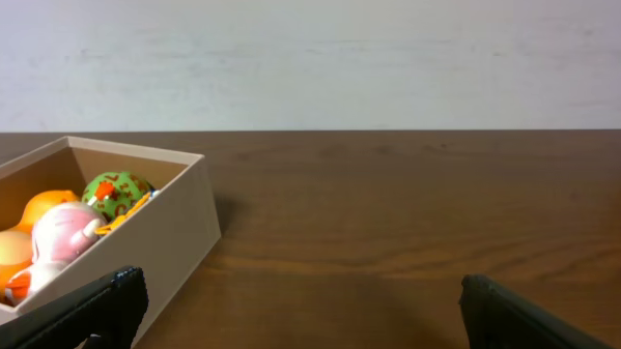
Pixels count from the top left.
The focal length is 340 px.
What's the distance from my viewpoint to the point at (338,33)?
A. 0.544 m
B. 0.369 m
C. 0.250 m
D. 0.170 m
A. 0.544 m

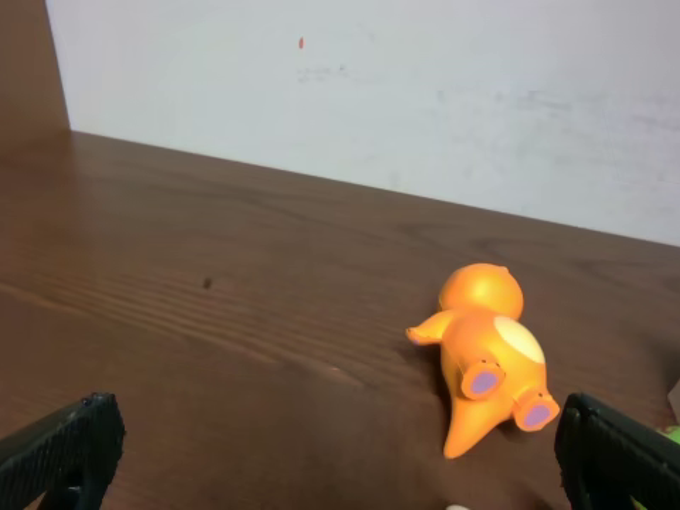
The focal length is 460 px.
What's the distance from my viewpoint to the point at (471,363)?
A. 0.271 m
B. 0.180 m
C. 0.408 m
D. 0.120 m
A. 0.271 m

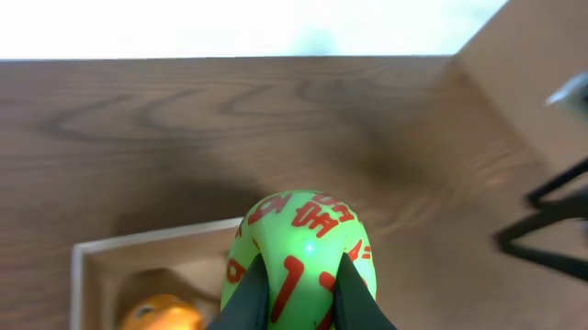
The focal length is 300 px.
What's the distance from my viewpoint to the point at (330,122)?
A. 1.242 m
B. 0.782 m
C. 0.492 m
C. 0.492 m

